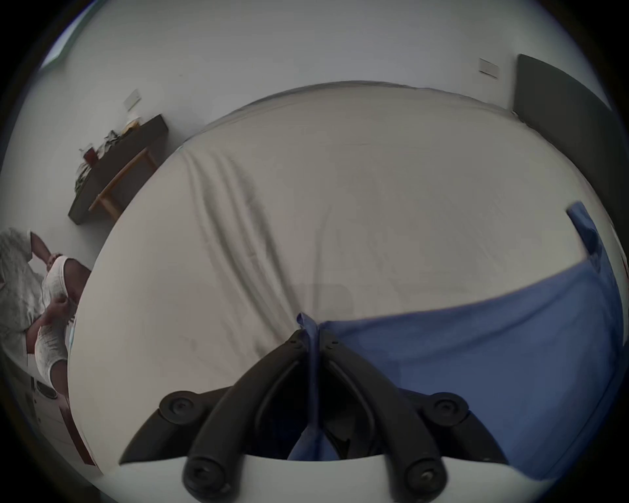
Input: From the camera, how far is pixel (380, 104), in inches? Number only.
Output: 15.5
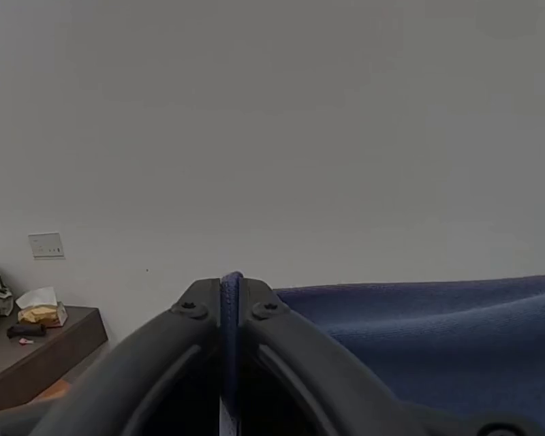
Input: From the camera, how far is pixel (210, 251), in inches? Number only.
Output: 46.0
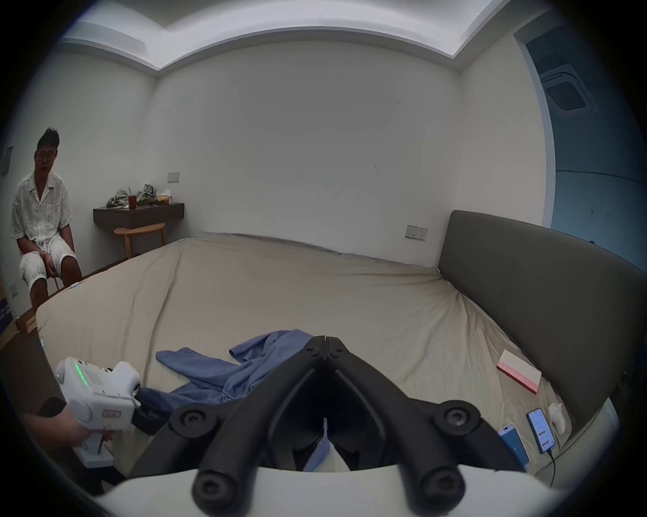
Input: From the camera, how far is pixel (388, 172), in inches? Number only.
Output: 49.3
